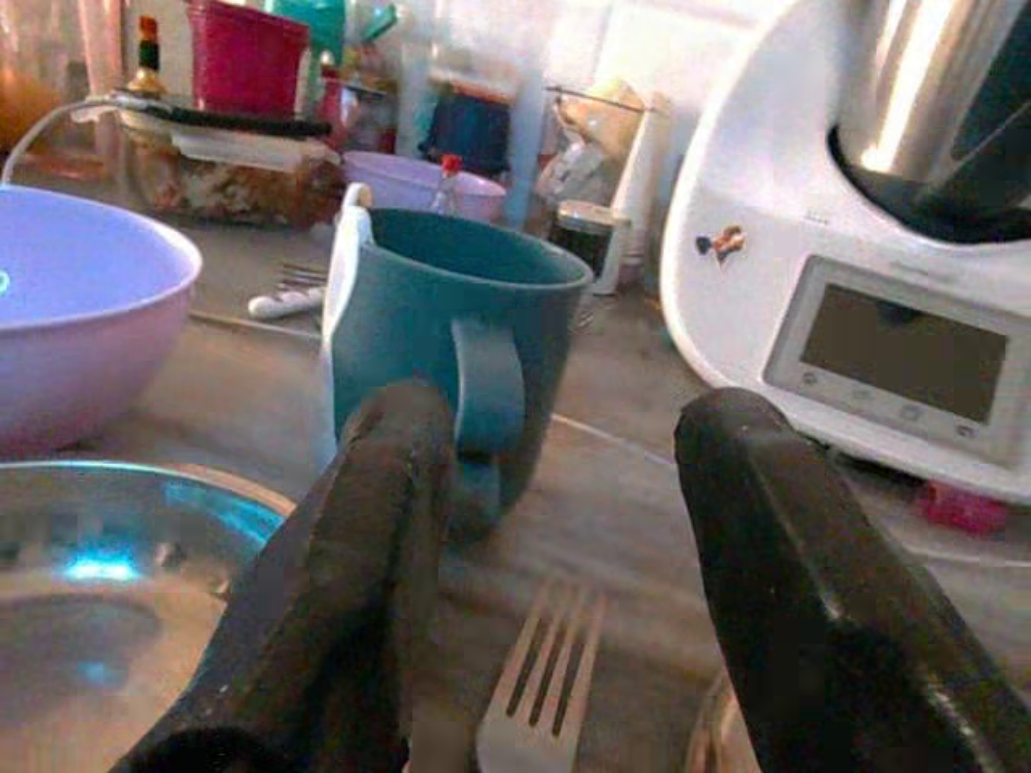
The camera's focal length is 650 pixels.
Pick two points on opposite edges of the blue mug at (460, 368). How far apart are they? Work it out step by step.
Real span ≈ 7.3 cm
Endpoints: (323, 327), (554, 397)
Span in pixels = √((554 - 323)² + (397 - 327)²) = 241 px
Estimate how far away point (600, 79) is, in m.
0.611
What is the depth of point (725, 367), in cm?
33.7
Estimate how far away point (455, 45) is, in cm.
63.9
